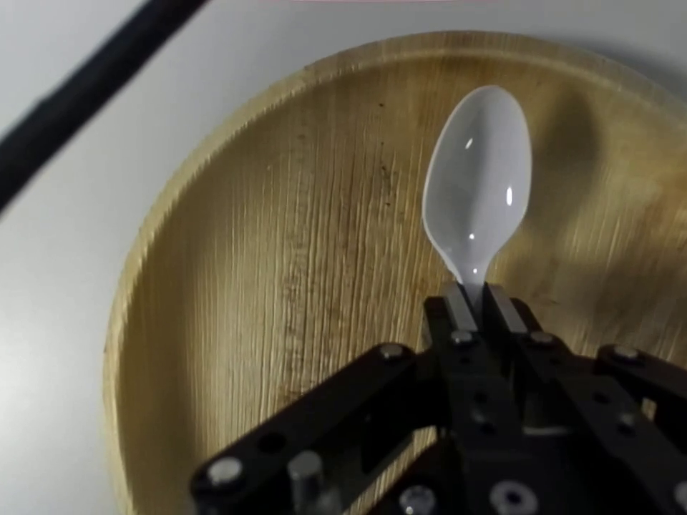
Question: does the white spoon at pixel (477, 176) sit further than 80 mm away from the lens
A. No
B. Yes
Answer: B

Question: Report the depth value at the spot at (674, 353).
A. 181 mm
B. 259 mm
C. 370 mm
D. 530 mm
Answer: A

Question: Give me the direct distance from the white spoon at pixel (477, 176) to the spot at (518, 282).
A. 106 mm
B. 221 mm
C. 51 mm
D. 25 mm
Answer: C

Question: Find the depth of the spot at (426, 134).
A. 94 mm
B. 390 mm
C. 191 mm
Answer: C

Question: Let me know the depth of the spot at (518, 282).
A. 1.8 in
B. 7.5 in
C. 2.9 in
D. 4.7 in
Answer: B

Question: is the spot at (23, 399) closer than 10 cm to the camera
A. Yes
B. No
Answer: B

